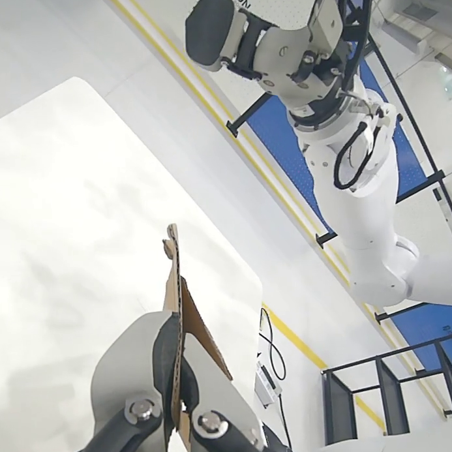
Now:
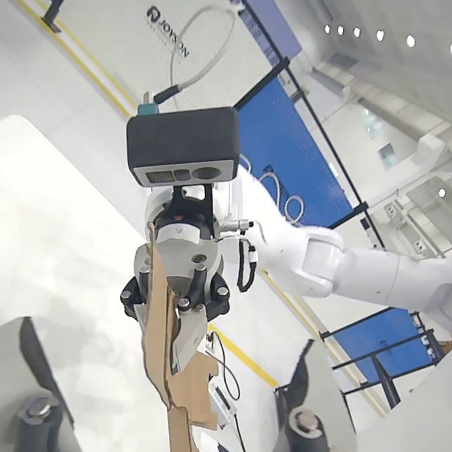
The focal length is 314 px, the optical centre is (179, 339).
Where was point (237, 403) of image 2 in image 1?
[282, 383]
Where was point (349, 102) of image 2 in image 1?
[425, 57]
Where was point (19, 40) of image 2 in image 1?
[73, 1]
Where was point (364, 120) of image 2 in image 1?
[442, 78]
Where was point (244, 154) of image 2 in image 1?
hidden
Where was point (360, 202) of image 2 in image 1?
[435, 170]
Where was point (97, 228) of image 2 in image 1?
[155, 198]
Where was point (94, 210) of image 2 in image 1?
[152, 178]
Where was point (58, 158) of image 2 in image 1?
[117, 123]
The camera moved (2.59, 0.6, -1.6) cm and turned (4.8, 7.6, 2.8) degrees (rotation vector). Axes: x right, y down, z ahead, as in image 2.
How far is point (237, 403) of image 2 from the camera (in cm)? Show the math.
In image 1: (282, 383)
Lens distortion: small
Corrected for the turn = (282, 383) rotated by (-4.8, -7.6, -2.8) degrees = (241, 404)
Parallax in x = 241 - 237 = 4 px, too small to triangulate
Depth by eye ≈ 195.6 cm
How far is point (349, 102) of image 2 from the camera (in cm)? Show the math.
In image 1: (425, 57)
Lens distortion: too large to triangulate
Depth by eye ≈ 494.3 cm
